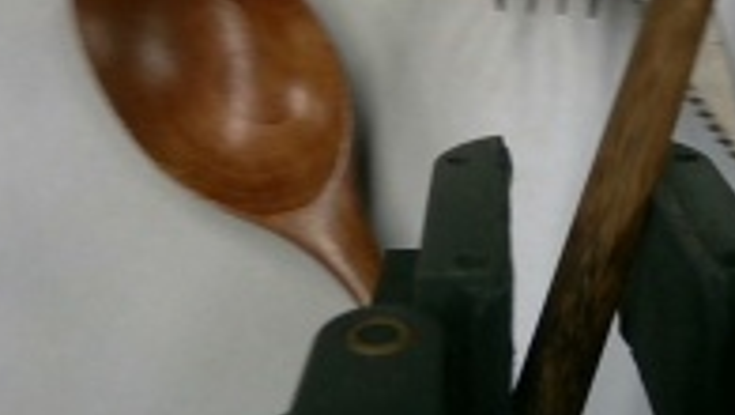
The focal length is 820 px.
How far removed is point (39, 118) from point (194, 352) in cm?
5.6

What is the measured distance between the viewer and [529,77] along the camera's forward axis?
0.161m

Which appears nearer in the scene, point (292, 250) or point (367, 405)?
point (367, 405)

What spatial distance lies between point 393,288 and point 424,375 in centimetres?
2.3

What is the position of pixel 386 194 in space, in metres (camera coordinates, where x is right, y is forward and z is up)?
(0.004, 0.164, 0.003)

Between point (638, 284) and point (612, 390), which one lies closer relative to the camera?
point (638, 284)

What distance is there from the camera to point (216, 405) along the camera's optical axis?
0.167 metres

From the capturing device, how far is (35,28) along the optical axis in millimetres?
176

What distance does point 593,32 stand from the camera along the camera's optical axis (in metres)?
0.159

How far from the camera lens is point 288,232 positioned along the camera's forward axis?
154 mm

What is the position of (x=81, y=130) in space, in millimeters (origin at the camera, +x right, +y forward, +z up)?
(-56, 173, 16)

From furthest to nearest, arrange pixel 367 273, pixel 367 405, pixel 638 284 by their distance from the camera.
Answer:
pixel 367 273 > pixel 638 284 > pixel 367 405

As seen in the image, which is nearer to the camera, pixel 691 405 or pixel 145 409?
pixel 691 405

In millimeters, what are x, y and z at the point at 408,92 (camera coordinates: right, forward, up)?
(9, 164, 23)

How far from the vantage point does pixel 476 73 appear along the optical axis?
162mm

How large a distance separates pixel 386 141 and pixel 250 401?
2.23 inches

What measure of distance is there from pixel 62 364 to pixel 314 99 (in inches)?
2.83

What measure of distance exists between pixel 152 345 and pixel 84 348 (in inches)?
0.52

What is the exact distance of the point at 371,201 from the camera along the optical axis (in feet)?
0.539

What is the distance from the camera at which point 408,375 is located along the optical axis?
0.067m

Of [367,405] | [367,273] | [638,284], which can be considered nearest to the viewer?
[367,405]

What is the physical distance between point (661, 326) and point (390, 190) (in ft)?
0.284

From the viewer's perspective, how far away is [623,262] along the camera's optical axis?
0.088m
